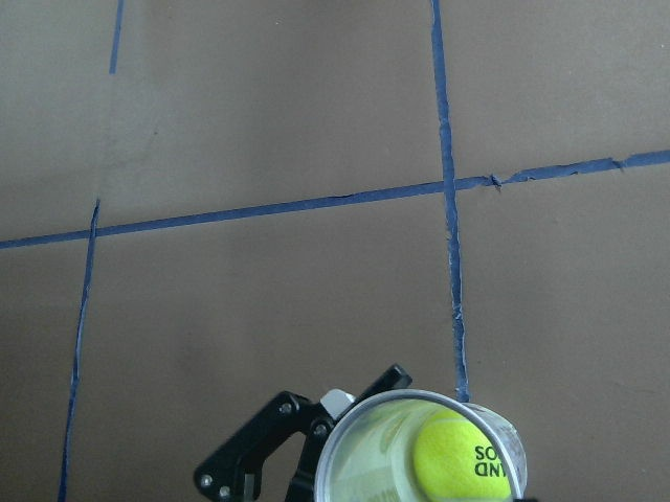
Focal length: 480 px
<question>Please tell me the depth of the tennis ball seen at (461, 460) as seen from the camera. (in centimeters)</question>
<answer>15.4</answer>
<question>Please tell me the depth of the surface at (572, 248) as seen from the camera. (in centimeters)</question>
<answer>37.2</answer>
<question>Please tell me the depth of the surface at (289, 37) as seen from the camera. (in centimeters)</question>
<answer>51.9</answer>
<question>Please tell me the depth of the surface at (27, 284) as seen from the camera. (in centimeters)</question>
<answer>57.1</answer>
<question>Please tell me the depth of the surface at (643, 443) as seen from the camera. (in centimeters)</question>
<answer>32.7</answer>
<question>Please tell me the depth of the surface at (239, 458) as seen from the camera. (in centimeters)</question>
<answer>18.9</answer>
